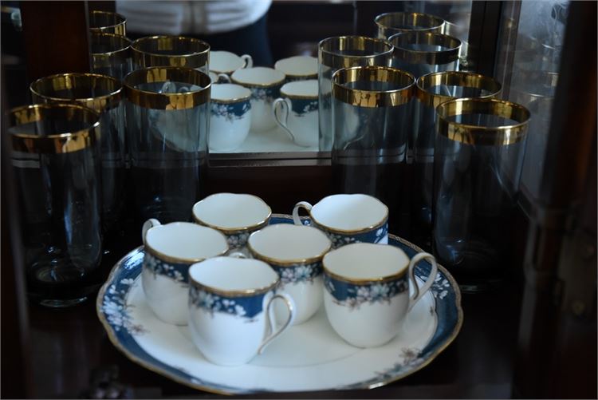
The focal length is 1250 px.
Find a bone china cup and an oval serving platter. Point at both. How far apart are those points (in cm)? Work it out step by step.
Bone china cup: at (371, 291), depth ≈ 85.4 cm
Oval serving platter: at (288, 351), depth ≈ 88.0 cm
Difference across the image ≈ 7.2 cm
Depth difference = 88.0 - 85.4 = 2.6 cm
Distance = sqrt(difference across the image^2 + depth difference^2) = sqrt(7.2^2 + 2.6^2) = 7.7 cm
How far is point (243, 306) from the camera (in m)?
0.828
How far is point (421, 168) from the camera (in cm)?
104.8
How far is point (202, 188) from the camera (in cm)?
103.7
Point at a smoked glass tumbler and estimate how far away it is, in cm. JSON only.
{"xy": [59, 200], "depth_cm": 94.3}
